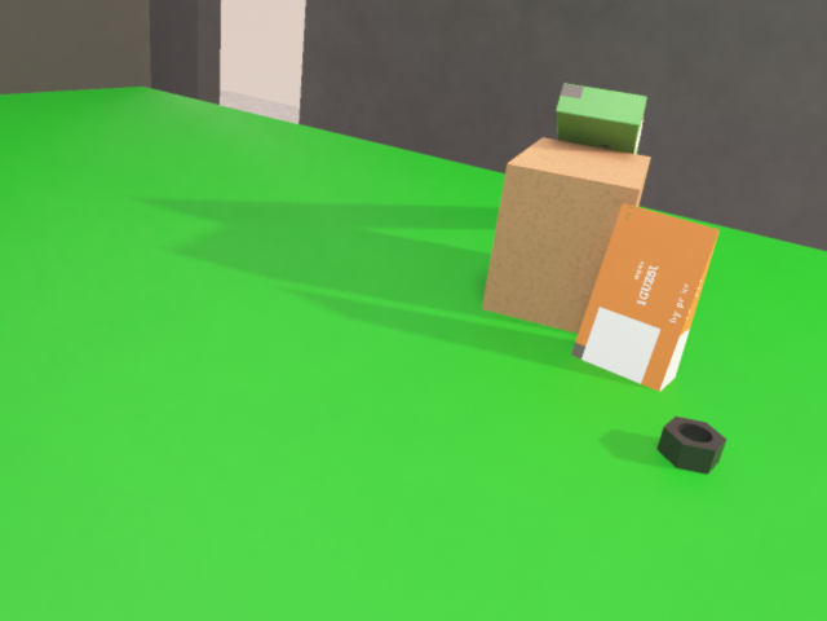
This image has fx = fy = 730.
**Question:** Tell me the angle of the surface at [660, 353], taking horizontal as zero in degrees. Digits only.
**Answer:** 75

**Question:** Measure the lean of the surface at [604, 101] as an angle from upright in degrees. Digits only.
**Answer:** 33

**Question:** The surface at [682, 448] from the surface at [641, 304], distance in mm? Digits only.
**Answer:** 78

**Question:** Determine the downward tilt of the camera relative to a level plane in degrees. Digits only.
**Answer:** 24

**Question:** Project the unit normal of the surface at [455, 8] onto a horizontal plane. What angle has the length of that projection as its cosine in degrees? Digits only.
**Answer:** 0

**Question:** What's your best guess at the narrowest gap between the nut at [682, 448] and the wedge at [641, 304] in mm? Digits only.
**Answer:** 38

